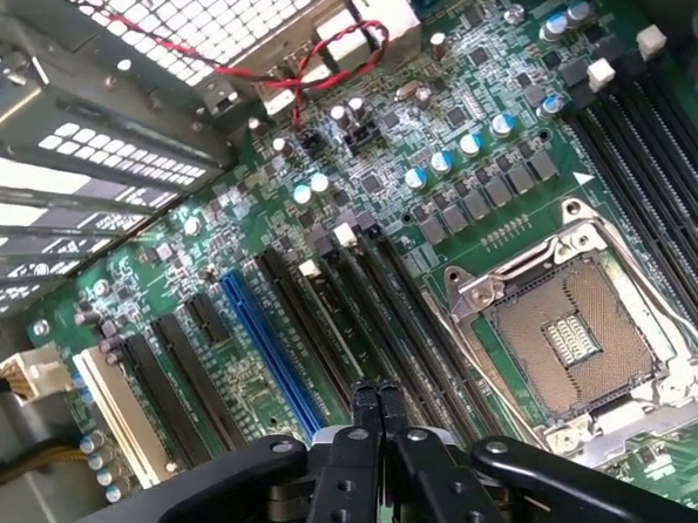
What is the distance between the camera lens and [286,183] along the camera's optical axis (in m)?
0.213

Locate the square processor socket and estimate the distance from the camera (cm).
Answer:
(571, 334), 19.3 cm

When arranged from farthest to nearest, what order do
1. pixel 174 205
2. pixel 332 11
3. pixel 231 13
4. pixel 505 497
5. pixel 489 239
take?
pixel 174 205 > pixel 489 239 > pixel 332 11 > pixel 231 13 > pixel 505 497

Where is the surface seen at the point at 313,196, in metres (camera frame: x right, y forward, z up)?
(-0.016, 0.206, 0.029)

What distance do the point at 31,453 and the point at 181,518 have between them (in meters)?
0.181

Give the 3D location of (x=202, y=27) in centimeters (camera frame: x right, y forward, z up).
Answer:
(-4.8, 15.0, 7.7)

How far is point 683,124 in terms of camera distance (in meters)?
0.184

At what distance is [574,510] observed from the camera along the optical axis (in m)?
0.085

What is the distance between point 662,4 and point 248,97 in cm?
16.7

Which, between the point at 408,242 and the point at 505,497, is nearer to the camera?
the point at 505,497

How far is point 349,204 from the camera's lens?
0.682ft

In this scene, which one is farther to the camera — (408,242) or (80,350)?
(80,350)

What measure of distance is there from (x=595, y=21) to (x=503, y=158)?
6.6cm

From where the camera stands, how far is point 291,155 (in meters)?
0.212

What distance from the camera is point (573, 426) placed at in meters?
0.192

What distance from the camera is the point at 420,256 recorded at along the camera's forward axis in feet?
0.667

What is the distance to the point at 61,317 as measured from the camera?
233 mm

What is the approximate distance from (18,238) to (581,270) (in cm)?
22.1
